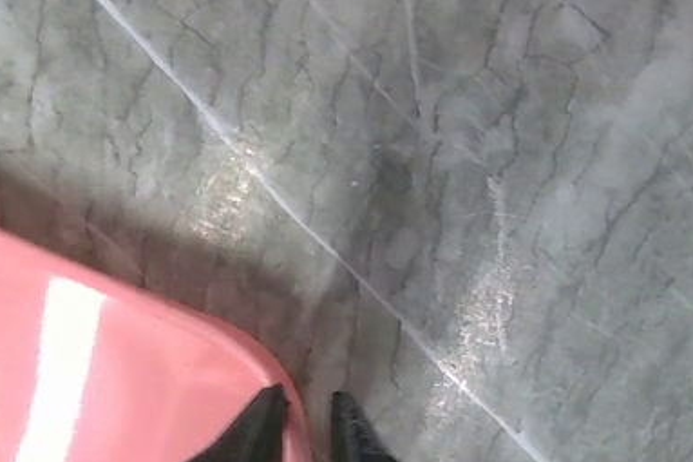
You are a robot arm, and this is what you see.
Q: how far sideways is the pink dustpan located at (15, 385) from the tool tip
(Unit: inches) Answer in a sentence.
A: The side offset from the fingertips to the pink dustpan located at (15, 385) works out to 3.1 inches left.
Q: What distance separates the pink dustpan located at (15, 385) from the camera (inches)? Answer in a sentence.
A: The distance between the lens and the pink dustpan located at (15, 385) is 7.2 inches.
